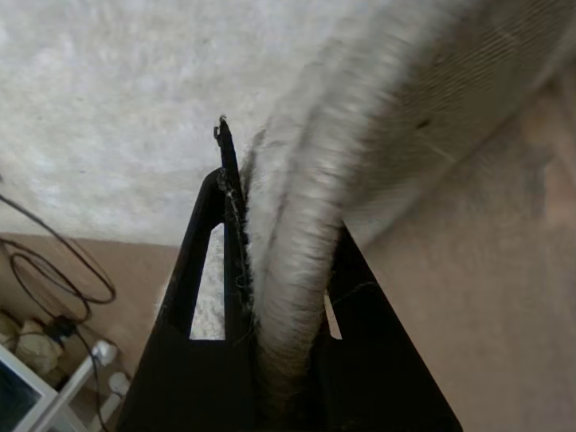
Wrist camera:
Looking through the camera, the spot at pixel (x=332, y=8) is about 353 millimeters away.
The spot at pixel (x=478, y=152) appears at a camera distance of 393 millimeters.
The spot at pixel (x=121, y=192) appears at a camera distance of 639 millimeters.
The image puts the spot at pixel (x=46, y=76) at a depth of 545 millimeters.
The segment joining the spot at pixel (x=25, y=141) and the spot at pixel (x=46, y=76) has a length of 158 millimeters.
